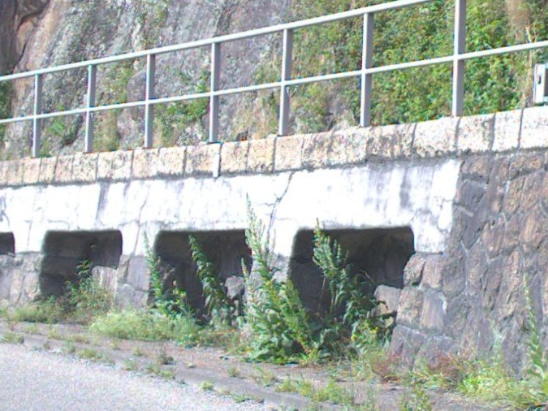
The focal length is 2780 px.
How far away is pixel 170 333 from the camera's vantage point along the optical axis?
28.3 m

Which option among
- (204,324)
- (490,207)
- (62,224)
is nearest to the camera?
(490,207)

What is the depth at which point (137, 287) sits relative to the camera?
105 feet

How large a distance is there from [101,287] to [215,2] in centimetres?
1863

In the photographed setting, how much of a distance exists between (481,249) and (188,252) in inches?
300

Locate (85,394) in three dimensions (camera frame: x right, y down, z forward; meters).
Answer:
(-1.55, 1.55, 22.96)

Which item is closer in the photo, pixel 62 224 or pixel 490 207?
pixel 490 207

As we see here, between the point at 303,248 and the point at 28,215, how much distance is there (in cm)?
922

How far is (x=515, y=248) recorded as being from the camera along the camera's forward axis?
21.0 m

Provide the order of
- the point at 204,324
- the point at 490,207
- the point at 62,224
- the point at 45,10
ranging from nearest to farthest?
the point at 490,207 → the point at 204,324 → the point at 62,224 → the point at 45,10

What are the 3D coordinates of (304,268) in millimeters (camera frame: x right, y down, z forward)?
(281, 567, 25192)

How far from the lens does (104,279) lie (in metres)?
32.3

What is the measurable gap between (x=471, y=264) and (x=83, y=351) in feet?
23.7

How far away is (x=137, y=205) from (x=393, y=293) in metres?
5.65

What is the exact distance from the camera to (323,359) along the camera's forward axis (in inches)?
973

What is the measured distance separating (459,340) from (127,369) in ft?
17.2

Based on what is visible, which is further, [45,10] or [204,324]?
[45,10]

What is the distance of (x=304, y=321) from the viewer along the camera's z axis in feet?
81.7

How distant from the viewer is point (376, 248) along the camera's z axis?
25.3 meters

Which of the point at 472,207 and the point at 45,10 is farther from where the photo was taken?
the point at 45,10

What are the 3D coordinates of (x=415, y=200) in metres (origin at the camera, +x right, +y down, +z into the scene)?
(1.17, -0.04, 23.04)

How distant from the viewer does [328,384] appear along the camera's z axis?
812 inches

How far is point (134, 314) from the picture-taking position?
96.0 ft
